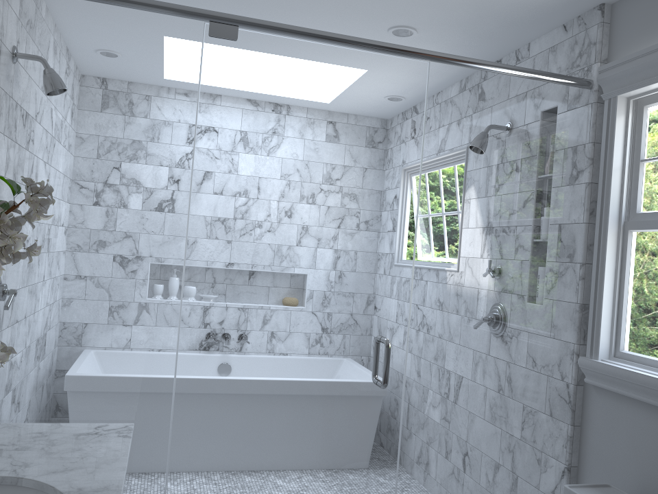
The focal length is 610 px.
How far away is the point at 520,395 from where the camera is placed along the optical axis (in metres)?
4.92

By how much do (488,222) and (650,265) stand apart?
9.06 m

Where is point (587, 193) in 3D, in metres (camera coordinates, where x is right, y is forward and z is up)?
(1.04, 2.43, 0.21)

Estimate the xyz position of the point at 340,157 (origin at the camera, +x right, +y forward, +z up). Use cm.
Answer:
(13, 713, 105)

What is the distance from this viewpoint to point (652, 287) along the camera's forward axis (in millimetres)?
12953

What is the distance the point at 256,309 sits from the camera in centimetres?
610

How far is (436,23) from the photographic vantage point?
279 centimetres

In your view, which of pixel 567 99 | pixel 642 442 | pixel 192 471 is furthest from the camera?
pixel 567 99

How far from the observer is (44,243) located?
5.54 meters

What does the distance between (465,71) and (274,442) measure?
14.6 ft

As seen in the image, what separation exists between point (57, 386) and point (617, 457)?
499 cm

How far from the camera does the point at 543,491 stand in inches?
182

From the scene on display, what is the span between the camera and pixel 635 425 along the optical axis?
2141mm

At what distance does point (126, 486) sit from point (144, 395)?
0.70 metres

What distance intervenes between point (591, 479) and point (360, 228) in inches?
184

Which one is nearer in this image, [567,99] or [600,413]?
[600,413]

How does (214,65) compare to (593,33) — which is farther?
(214,65)

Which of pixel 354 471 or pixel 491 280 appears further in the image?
pixel 491 280

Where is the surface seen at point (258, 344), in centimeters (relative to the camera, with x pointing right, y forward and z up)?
(-70, 597, -95)

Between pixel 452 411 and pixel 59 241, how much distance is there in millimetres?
4030

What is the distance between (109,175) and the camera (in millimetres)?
6514

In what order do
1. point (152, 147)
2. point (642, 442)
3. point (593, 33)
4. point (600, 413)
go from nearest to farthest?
point (642, 442) < point (600, 413) < point (593, 33) < point (152, 147)

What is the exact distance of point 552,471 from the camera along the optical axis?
4.65m
